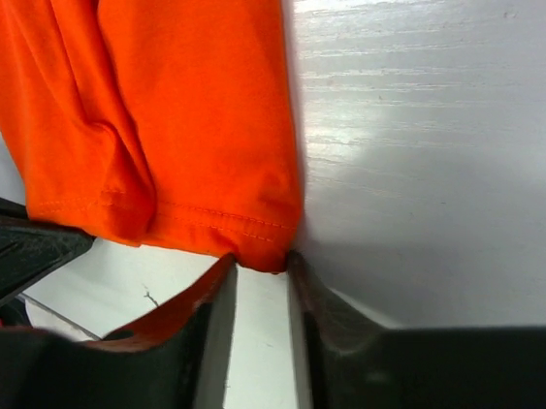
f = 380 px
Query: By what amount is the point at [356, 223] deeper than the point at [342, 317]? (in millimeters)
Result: about 43mm
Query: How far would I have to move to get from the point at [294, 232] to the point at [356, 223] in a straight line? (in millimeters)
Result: about 24mm
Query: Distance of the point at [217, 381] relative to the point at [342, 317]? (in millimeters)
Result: about 42mm
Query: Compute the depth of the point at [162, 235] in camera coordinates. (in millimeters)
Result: about 176mm
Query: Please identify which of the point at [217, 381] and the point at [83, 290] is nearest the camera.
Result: the point at [217, 381]
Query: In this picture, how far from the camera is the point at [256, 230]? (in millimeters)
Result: about 143mm
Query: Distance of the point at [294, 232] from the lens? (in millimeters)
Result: about 140mm
